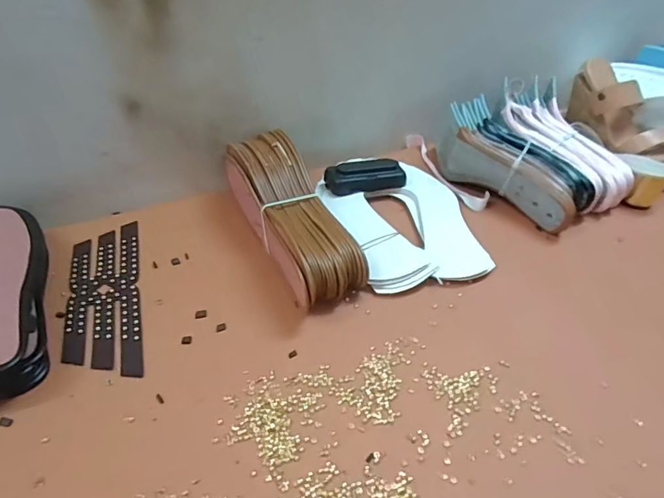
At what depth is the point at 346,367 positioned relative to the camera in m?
0.420

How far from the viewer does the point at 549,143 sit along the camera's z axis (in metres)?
0.636

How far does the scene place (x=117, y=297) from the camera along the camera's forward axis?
1.470ft

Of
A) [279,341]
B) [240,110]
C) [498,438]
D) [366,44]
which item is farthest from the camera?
[366,44]

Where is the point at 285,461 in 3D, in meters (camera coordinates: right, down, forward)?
(-0.036, 0.163, 0.350)

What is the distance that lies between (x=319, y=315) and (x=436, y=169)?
0.329 m

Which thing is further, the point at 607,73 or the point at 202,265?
the point at 607,73

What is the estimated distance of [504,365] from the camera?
1.415 feet

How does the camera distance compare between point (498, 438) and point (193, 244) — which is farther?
point (193, 244)

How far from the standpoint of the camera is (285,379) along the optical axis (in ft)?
1.325

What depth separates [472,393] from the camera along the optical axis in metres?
0.409

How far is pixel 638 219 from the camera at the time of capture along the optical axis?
0.630 meters

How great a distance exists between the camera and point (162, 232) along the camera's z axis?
53.0 centimetres

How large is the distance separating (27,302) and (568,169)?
2.040 feet

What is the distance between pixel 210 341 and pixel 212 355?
0.052 feet

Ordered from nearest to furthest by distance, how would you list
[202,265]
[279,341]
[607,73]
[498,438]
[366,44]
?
[498,438], [279,341], [202,265], [366,44], [607,73]

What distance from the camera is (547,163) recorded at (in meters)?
0.598

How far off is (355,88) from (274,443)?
516 millimetres

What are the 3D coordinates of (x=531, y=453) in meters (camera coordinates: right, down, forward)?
(0.158, 0.163, 0.372)

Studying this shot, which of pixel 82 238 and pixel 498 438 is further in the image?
pixel 82 238

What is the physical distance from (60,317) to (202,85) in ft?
0.957

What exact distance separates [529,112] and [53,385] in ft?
2.202

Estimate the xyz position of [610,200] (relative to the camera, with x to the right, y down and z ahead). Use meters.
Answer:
(0.356, -0.062, 0.607)
